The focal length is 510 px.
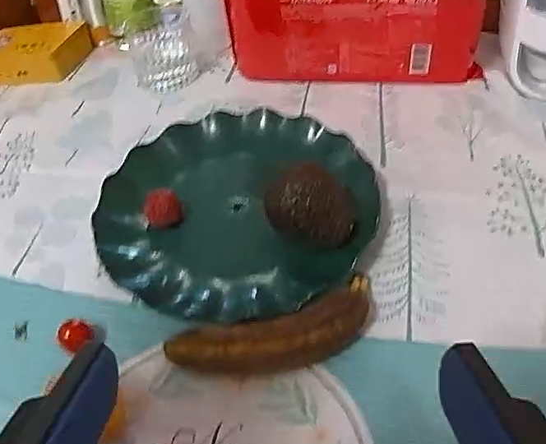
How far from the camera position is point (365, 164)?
1.400 ft

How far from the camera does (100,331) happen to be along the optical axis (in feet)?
1.184

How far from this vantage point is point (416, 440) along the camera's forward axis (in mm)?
288

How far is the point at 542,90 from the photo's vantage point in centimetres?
51.7

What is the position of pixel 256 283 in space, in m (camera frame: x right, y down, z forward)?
(-0.012, 0.046, 0.376)

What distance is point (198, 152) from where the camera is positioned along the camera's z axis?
48.0cm

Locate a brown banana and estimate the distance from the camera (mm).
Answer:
(269, 339), 311 mm

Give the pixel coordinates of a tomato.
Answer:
(76, 335)

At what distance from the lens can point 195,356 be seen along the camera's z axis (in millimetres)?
315

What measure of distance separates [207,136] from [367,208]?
0.182 m

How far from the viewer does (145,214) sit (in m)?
0.414

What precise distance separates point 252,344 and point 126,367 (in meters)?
0.100

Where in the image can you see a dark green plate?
[195, 273]

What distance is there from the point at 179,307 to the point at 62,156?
10.70 inches

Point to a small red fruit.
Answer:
[162, 209]

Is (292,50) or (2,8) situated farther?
(2,8)

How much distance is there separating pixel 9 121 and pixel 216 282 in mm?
402

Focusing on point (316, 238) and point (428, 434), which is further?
point (316, 238)

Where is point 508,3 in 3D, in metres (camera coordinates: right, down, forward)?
(0.274, -0.254, 0.500)

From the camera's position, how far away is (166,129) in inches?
19.04

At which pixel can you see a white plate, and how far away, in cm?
[326,437], 29.5 cm

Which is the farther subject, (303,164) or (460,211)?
(460,211)

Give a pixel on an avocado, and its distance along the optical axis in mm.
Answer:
(310, 205), 366 mm
